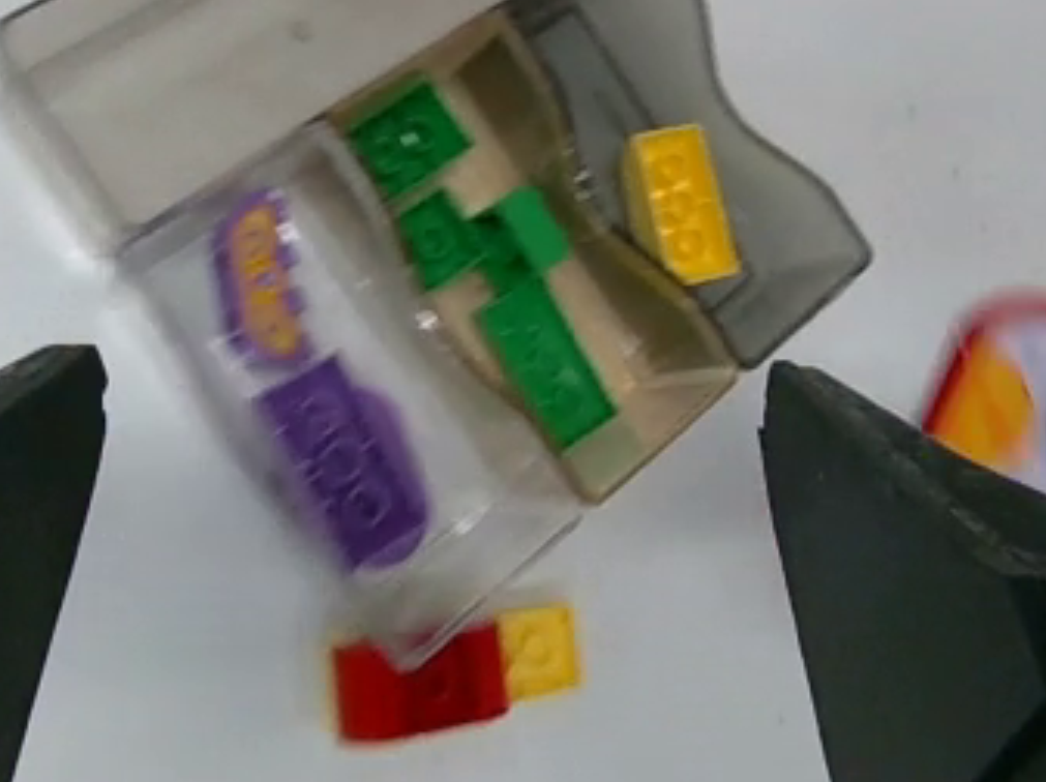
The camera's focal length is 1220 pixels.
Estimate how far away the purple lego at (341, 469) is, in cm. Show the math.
True size ≈ 3.7 cm
Edges: (303, 490), (402, 438)
Size in the image = sqrt((402 - 303)^2 + (490 - 438)^2) = 112 px
Distance = focal length * true size / size in the image = 1220 * 3.7 / 112 = 40.3 cm
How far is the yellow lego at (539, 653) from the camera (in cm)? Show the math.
True size ≈ 3.0 cm
Edges: (534, 609), (545, 692)
Size in the image = sqrt((545 - 534)^2 + (692 - 609)^2) = 84 px
Distance = focal length * true size / size in the image = 1220 * 3.0 / 84 = 43.6 cm
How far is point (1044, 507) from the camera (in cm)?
9.8
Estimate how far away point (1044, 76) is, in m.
0.63
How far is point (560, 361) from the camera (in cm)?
46.9
